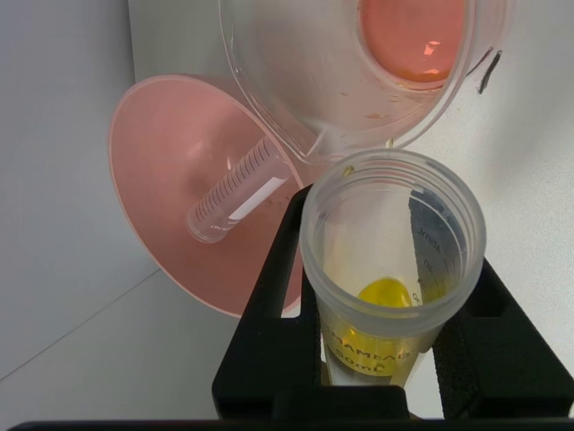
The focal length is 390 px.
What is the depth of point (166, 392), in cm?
52.4
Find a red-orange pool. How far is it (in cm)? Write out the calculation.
Location: (414, 42)
Opposite edges: (365, 42), (460, 42)
Size in the image = 460 − 365 = 95 px
True size ≈ 5.0 cm
Depth = focal length × true size ÷ size in the image = 390 × 5.0 ÷ 95 = 20.5 cm
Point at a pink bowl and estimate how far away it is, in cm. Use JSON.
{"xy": [160, 180], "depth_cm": 26.6}
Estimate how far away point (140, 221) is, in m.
0.260
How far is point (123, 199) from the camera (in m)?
0.251
